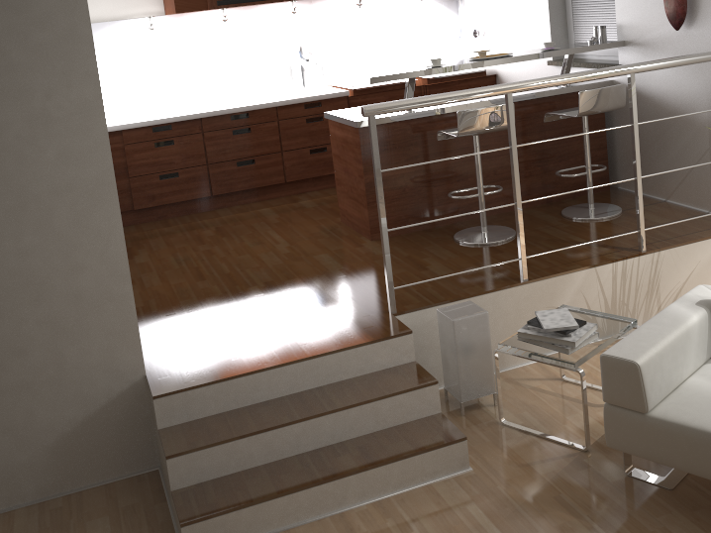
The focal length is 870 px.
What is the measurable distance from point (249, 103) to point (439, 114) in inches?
79.1

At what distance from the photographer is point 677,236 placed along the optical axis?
503 cm

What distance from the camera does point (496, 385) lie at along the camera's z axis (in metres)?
4.13

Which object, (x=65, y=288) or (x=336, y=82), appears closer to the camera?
(x=65, y=288)

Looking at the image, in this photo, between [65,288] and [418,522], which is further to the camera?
[65,288]

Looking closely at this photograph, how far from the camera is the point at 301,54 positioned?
7.34m

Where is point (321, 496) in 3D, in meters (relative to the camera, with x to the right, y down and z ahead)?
(-0.13, 0.90, 3.63)

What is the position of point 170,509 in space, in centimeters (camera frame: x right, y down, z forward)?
(-77, 99, 383)

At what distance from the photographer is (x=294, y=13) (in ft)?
22.7

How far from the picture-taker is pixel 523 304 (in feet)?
15.2

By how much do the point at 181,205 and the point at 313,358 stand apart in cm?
325

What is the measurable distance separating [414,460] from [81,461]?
58.6 inches

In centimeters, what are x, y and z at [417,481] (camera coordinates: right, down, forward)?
(26, 88, 377)

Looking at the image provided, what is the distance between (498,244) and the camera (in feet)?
17.3

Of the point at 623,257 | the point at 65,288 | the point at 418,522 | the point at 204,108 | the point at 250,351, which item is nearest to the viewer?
the point at 418,522

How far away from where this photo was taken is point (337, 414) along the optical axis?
3854mm

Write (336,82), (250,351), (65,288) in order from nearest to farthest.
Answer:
(65,288)
(250,351)
(336,82)

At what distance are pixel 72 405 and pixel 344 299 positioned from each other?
4.72 ft

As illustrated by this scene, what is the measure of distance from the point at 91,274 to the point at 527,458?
204 centimetres

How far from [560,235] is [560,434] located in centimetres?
162

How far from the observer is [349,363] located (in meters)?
4.09

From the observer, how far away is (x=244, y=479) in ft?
12.1

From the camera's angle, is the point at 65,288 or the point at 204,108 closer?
the point at 65,288
